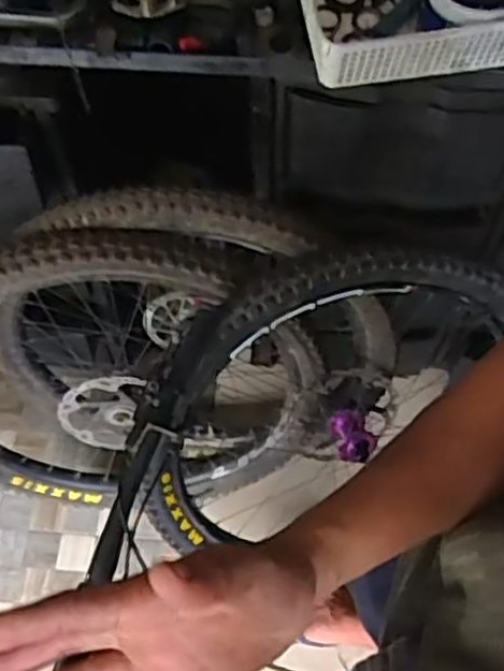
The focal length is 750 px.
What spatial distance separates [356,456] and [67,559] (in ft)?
2.069

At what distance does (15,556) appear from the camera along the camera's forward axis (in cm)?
147.9

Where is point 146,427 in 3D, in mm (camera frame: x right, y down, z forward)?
(-130, 114, 938)

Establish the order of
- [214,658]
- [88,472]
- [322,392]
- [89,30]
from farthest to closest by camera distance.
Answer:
1. [88,472]
2. [322,392]
3. [89,30]
4. [214,658]

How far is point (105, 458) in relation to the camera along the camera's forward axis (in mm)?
1525

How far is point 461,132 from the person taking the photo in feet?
3.167

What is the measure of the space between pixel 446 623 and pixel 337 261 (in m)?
0.621

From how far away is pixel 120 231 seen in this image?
1038 millimetres

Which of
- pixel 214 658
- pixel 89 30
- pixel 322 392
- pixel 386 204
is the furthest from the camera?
pixel 322 392

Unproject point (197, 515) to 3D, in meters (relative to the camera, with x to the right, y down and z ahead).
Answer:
(-0.088, 0.290, 1.220)

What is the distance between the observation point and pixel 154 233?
1.049 metres

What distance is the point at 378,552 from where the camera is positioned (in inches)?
16.85

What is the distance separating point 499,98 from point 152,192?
1.500 ft

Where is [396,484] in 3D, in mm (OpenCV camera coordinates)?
(83, 85, 431)

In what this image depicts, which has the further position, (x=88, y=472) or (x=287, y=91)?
(x=88, y=472)

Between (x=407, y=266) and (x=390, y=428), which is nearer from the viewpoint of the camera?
(x=407, y=266)

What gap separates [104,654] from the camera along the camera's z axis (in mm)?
403

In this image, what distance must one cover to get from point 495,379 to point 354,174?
66.9 centimetres

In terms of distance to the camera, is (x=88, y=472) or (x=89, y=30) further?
(x=88, y=472)

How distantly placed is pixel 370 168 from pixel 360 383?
1.195 ft

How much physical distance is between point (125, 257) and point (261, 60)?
313 mm

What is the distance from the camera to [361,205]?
1.111 meters

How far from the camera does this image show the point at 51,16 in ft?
2.683
